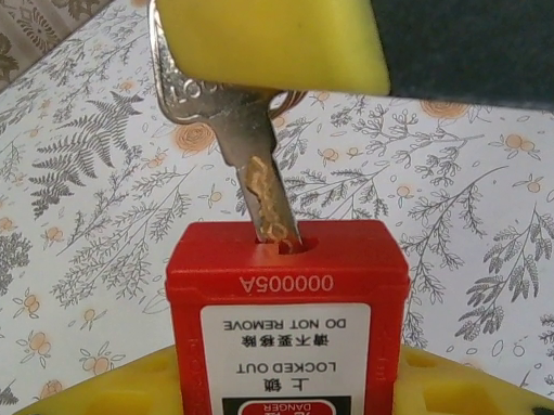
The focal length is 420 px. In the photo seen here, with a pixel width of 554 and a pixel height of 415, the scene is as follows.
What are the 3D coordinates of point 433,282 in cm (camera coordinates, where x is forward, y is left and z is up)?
(27.6, -10.3, -4.9)

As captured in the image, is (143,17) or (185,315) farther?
(143,17)

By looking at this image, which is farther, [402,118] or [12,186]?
[12,186]

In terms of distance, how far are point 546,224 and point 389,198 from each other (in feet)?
0.343

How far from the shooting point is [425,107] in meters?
0.354

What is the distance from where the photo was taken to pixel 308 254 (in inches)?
2.68

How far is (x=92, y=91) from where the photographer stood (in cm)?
46.0

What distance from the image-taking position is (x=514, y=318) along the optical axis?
10.01 inches

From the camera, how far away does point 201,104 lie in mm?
66

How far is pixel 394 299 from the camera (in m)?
0.065

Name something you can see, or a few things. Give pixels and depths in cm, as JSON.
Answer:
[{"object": "key", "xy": [253, 161], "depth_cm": 6.6}, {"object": "red padlock", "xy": [285, 329], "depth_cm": 6.8}]

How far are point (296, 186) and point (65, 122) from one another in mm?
270

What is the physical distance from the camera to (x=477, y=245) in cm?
28.3

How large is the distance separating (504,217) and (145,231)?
0.271m

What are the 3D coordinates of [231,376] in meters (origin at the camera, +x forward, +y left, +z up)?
(0.071, 0.008, -0.028)

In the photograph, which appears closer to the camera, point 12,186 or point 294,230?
point 294,230

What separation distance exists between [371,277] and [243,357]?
25 millimetres

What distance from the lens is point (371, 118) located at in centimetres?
36.0
